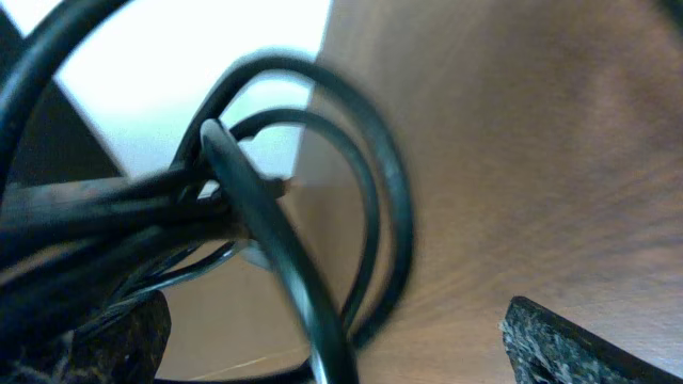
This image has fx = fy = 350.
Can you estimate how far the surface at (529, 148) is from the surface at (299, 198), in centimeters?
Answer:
That's roughly 70.2 cm.
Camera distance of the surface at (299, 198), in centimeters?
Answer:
About 87.5 cm.
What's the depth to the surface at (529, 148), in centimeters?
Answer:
I'd estimate 20.7 cm.
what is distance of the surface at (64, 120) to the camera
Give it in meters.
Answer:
It's roughly 0.541 m from the lens.
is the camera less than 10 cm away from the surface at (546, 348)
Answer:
yep
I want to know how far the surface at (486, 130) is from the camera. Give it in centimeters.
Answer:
23.9 cm or so.
